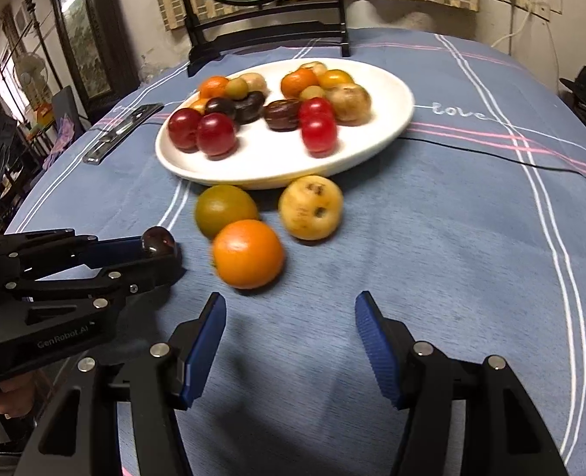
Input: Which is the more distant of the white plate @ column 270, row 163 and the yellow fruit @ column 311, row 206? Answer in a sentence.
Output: As for the white plate @ column 270, row 163 and the yellow fruit @ column 311, row 206, the farther away is the white plate.
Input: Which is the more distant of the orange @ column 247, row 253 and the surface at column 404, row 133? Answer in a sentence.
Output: As for the orange @ column 247, row 253 and the surface at column 404, row 133, the farther away is the surface at column 404, row 133.
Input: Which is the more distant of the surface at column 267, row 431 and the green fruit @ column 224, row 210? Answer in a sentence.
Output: As for the surface at column 267, row 431 and the green fruit @ column 224, row 210, the farther away is the green fruit @ column 224, row 210.
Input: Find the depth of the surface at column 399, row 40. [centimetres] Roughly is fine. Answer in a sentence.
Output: From where the picture was taken, the surface at column 399, row 40 is about 41 centimetres away.
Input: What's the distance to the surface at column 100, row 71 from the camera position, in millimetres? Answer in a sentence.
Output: From where the picture was taken, the surface at column 100, row 71 is about 1061 millimetres away.
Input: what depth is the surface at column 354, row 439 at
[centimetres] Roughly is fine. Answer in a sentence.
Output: The surface at column 354, row 439 has a depth from the camera of 9 centimetres.
